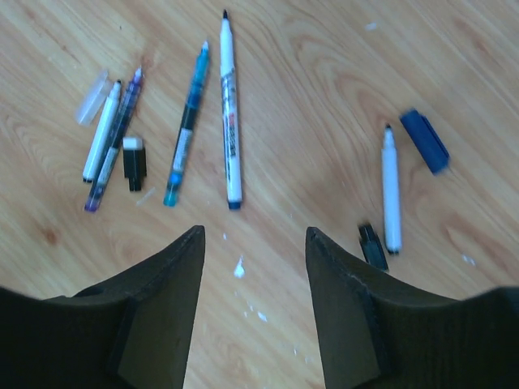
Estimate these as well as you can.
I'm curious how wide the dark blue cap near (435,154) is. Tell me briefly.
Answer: Somewhere near 1.4 cm.
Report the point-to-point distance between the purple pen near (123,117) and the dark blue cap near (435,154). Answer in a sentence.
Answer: That's roughly 21.5 cm.
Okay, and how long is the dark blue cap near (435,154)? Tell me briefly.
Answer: Roughly 4.1 cm.
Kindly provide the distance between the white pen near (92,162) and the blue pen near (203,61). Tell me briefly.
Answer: Around 11.7 cm, point to point.
